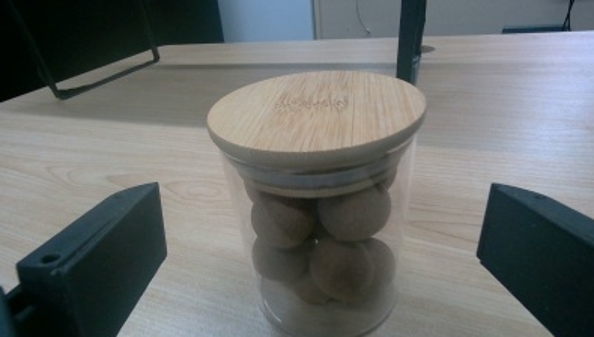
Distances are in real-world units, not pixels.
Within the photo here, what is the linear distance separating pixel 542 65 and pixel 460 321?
0.379m

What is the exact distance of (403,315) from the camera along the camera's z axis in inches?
5.36

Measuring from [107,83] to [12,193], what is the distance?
0.310 m

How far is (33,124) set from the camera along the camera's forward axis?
1.231 feet

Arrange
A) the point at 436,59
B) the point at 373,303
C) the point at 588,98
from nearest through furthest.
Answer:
the point at 373,303 → the point at 588,98 → the point at 436,59

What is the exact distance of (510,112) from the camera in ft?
0.952

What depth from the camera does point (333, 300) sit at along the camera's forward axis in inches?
4.48

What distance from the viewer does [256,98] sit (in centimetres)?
11.3

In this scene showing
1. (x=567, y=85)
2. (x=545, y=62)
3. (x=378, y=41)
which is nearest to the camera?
(x=567, y=85)

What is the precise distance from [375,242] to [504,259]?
0.114ft

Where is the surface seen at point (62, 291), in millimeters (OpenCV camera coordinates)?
(-40, 21, 54)

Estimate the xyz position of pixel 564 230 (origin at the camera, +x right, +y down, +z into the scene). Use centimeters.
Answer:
(5.6, 1.3, 6.9)

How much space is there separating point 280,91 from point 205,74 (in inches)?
16.27

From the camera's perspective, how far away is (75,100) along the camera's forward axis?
1.449 feet

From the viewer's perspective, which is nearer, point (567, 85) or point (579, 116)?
point (579, 116)

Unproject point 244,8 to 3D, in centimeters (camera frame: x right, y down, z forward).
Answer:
(-25.3, -76.9, 156.4)

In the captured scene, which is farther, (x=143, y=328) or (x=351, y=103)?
(x=143, y=328)

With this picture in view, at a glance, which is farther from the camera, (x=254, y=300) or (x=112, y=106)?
(x=112, y=106)

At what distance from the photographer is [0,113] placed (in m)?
0.420

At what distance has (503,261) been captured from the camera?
0.283ft

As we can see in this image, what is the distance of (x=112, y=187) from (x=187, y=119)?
124mm

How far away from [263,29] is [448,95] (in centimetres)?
143.2

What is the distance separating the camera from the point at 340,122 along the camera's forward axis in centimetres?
8.9
